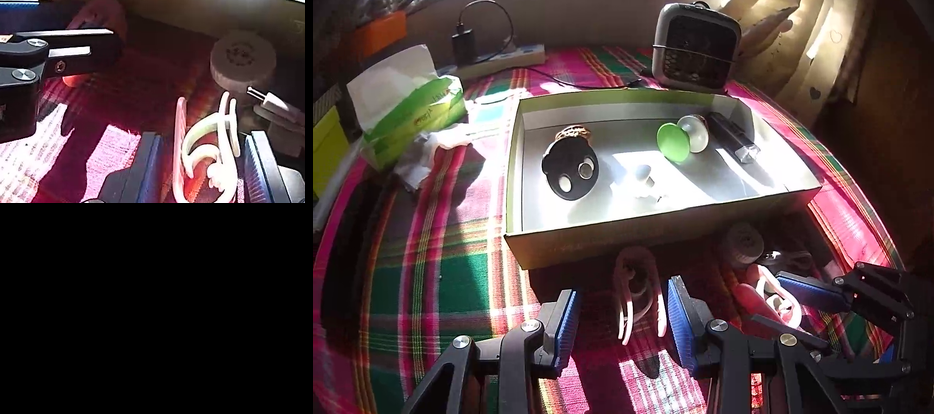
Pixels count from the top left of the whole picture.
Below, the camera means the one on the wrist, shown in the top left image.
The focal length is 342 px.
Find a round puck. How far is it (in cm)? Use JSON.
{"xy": [242, 62], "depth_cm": 13.3}
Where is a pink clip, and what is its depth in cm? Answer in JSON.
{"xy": [206, 168], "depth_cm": 11.5}
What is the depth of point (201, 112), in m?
0.140
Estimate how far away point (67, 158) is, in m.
0.130
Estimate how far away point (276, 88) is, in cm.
14.5
